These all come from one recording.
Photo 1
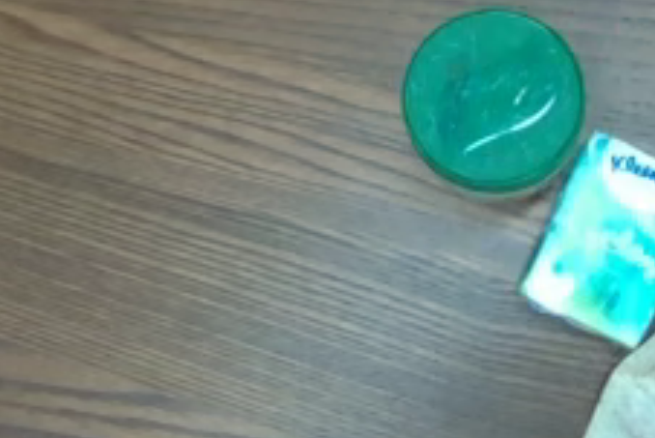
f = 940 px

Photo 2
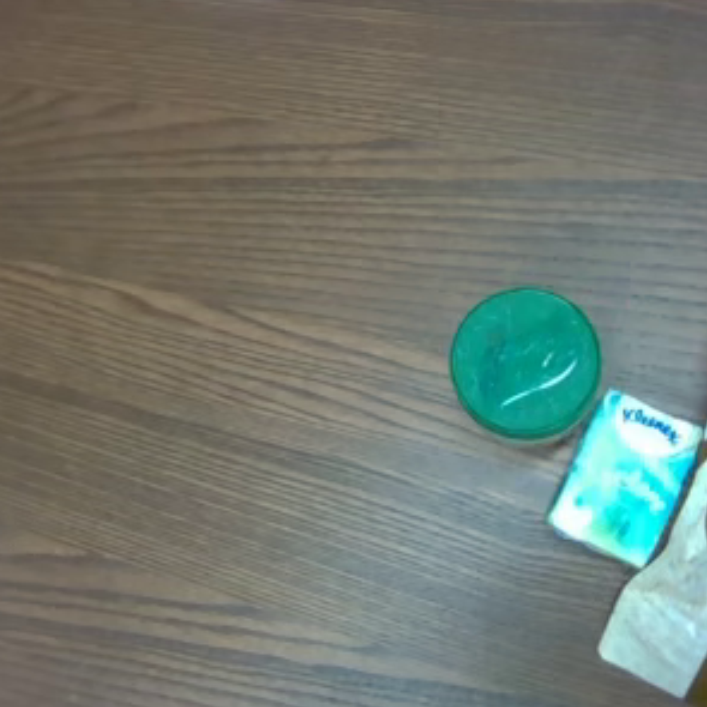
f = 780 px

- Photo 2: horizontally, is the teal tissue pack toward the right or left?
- Right
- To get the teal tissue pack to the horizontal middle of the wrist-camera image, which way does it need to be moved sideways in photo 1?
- Left
